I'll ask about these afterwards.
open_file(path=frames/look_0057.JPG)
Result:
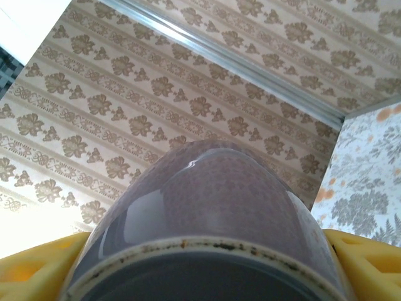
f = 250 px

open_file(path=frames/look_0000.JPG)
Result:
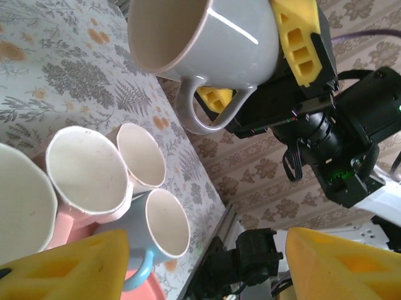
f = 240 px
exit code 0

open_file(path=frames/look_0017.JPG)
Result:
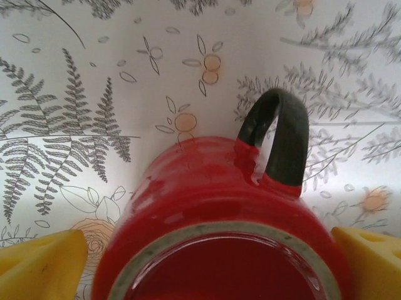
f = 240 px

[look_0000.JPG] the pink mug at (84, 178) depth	0.250 m
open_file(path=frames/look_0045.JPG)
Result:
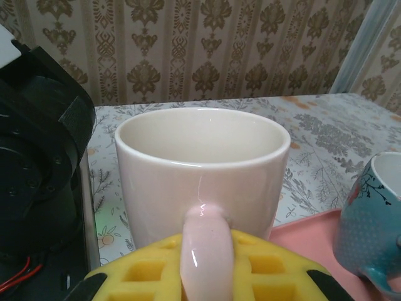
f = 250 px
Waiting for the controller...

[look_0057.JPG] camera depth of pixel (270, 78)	0.791 m
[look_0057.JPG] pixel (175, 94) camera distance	0.766 m
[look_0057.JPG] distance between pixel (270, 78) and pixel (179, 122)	0.330 m
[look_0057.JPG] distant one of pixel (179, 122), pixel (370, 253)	pixel (179, 122)
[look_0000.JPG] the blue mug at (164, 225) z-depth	0.319 m
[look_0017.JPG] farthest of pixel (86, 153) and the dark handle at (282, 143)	pixel (86, 153)
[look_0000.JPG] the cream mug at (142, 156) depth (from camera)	0.324 m
